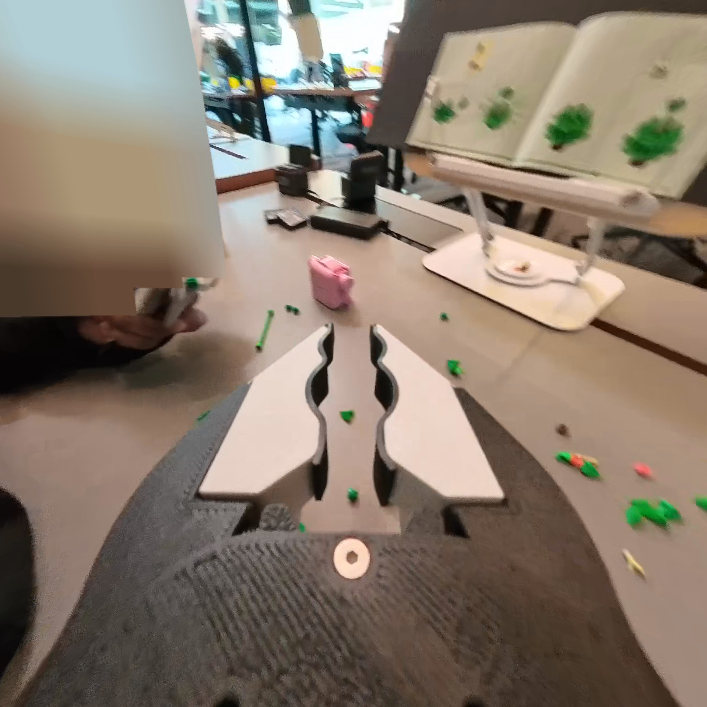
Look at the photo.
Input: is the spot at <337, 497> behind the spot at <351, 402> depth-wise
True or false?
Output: False
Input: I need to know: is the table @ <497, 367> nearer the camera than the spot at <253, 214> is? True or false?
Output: True
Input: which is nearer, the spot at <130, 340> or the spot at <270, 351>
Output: The spot at <130, 340>
